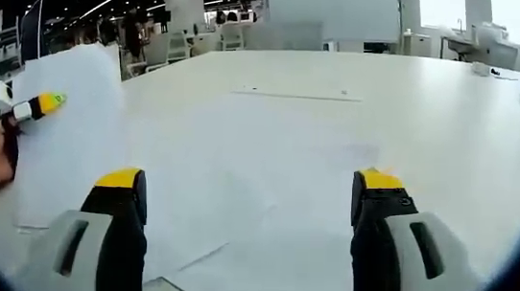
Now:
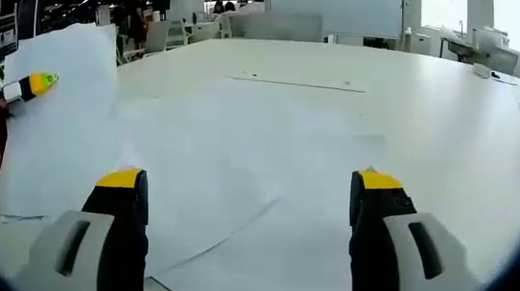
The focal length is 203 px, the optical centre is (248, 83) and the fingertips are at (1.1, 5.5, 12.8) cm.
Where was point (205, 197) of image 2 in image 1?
[206, 206]
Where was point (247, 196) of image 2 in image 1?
[246, 206]
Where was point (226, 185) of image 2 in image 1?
[227, 195]
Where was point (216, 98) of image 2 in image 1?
[217, 112]
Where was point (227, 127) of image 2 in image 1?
[228, 141]
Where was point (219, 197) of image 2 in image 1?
[219, 206]
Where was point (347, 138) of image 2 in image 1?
[345, 147]
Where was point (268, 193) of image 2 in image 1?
[266, 203]
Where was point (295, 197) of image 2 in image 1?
[293, 205]
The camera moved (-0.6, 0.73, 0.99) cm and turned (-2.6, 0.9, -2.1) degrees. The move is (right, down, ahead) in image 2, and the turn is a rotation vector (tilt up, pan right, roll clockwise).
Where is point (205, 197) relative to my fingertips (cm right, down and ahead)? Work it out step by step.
Same point in image 1: (206, 206)
Lens distortion: too large to triangulate
Estimated depth ≈ 14.5 cm
Right of the camera ≈ -3.5 cm
Down from the camera ≈ 9.4 cm
From the fingertips = (right, down, depth) − fingertips = (-3.5, 9.4, 14.5) − (1.1, 5.5, 12.8) = (-4.6, 3.9, 1.7) cm
If I closed now, would that point be between the fingertips? no
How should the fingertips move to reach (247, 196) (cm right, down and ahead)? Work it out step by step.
Same point in image 1: (246, 206)
Lens distortion: too large to triangulate
Estimated depth ≈ 14.7 cm
Right of the camera ≈ -0.1 cm
Down from the camera ≈ 9.3 cm
From the fingertips = (right, down, depth) − fingertips = (-0.1, 9.3, 14.7) − (1.1, 5.5, 12.8) = (-1.2, 3.8, 1.9) cm
If I closed now, would that point be between the fingertips? no
